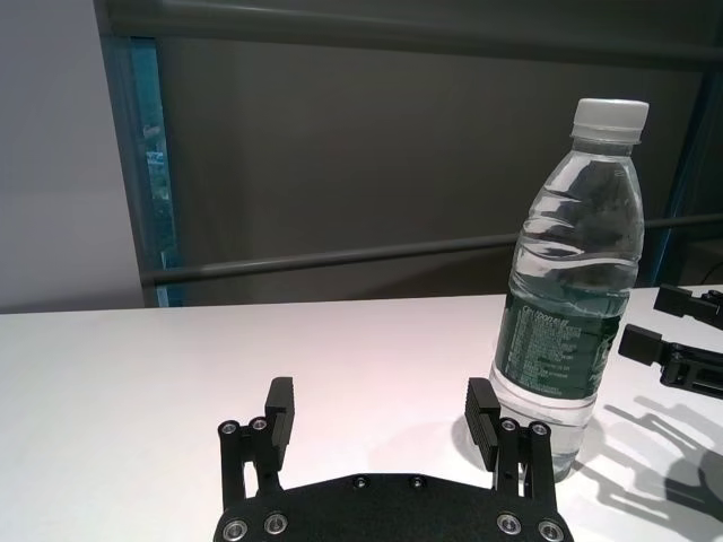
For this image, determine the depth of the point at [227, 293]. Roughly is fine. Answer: The point at [227, 293] sits about 919mm away.
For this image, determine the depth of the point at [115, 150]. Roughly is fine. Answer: The point at [115, 150] sits about 500mm away.
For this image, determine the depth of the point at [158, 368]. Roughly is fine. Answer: The point at [158, 368] sits about 391mm away.
